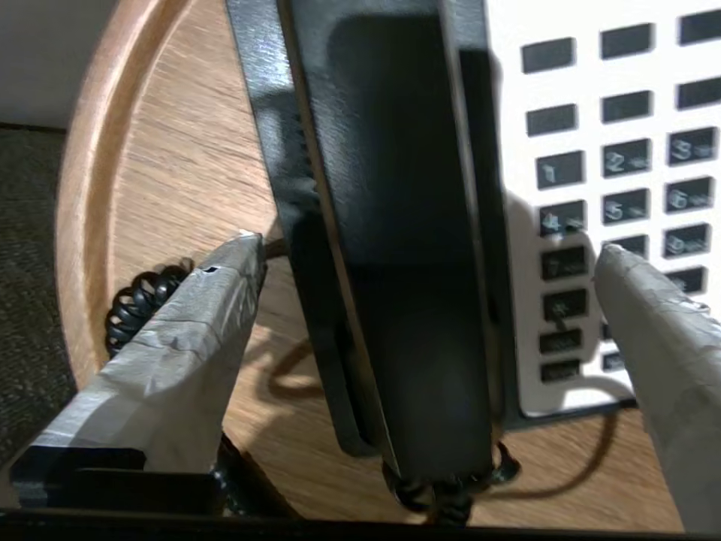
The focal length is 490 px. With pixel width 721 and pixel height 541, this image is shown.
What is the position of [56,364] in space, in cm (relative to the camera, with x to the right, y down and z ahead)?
(-26.3, 8.2, 43.7)

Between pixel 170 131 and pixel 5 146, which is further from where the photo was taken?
pixel 5 146

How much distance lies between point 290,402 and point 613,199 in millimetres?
160

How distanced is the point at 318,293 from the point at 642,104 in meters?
0.108

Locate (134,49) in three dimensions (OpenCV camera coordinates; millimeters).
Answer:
(-82, -81, 184)

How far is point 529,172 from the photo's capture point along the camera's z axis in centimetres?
13.8

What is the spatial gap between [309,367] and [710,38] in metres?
0.184

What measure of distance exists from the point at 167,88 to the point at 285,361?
0.397ft

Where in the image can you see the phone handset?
(391,225)

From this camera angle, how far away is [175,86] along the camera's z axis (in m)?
0.190

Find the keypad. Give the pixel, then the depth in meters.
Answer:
[624, 167], 0.137 meters

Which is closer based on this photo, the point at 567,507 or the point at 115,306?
the point at 115,306

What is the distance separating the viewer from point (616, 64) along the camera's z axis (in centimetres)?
12.8

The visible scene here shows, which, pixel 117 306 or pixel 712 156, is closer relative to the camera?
pixel 712 156

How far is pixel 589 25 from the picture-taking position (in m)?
0.126

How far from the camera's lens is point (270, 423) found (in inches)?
9.10

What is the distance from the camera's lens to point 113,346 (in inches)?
7.82

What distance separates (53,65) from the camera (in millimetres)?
454

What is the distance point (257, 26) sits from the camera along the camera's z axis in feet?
0.419
